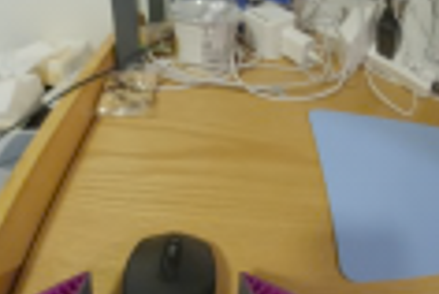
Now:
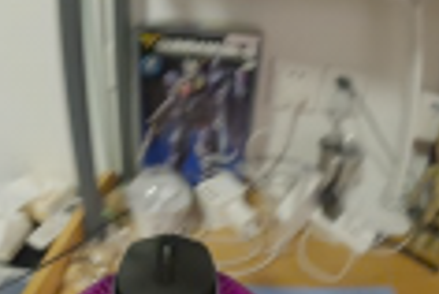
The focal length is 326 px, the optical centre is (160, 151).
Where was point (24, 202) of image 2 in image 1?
[35, 63]
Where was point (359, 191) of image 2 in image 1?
[403, 44]
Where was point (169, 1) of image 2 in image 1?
out of view
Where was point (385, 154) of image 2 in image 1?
[423, 10]
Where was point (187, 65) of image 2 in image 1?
out of view
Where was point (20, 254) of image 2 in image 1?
[33, 120]
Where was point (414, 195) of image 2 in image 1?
out of view
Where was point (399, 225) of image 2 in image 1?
out of view
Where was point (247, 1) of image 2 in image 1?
out of view
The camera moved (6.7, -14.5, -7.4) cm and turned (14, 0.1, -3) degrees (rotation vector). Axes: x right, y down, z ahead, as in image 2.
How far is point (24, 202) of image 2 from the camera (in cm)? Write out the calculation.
In image 1: (35, 63)
Lens distortion: too large to triangulate
Depth ~ 65.5 cm
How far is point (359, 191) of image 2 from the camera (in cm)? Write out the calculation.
In image 1: (403, 44)
Lens distortion: too large to triangulate
Depth ~ 57.8 cm
